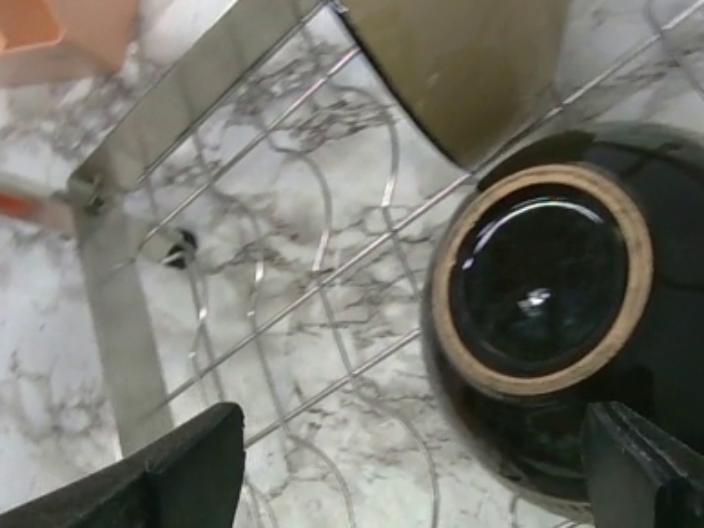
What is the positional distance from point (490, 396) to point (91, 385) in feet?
1.168

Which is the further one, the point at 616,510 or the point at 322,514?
the point at 322,514

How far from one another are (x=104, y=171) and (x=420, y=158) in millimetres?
158

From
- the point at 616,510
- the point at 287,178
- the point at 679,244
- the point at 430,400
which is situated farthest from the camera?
the point at 287,178

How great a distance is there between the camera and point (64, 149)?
54.8cm

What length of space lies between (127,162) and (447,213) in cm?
16.6

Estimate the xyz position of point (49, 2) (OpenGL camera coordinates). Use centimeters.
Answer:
(-18.5, 16.1, -48.2)

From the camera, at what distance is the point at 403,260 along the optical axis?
1.054ft

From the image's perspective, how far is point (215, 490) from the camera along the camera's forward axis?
12.9 centimetres

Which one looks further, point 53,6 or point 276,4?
point 53,6

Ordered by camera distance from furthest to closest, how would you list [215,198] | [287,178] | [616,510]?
[215,198] > [287,178] > [616,510]

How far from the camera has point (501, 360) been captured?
15.8cm

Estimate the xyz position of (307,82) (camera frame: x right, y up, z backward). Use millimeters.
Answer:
(-22, 95, -393)

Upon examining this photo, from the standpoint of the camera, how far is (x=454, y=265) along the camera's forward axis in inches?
6.87

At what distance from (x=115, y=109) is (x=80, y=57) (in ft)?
0.126

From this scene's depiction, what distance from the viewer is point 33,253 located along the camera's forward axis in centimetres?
54.3

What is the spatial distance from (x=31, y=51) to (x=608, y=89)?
1.342 feet

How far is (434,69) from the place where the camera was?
19.5 cm

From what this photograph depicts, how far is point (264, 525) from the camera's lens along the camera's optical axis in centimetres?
33.7

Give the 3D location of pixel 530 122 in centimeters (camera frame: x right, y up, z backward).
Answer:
(7.3, 5.8, -29.0)

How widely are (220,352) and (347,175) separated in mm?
116

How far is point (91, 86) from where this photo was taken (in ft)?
1.785

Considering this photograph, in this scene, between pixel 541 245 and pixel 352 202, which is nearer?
pixel 541 245
